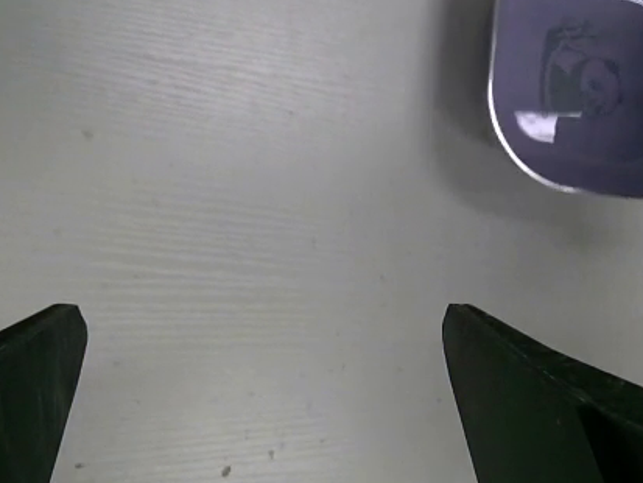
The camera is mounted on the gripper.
Between point <80, 408> and point <569, 106>, the greater distance from the camera belongs to point <569, 106>.
distance from point <559, 155> to point <67, 273> is roughly 26 centimetres
Taking depth into account, point <92, 270> and point <569, 106> are 27 centimetres apart.
Along the camera's viewing axis, point <421, 327> is 34 centimetres out.
The additional distance from the camera to point <559, 155>, beyond point <144, 362>, is 7 centimetres.
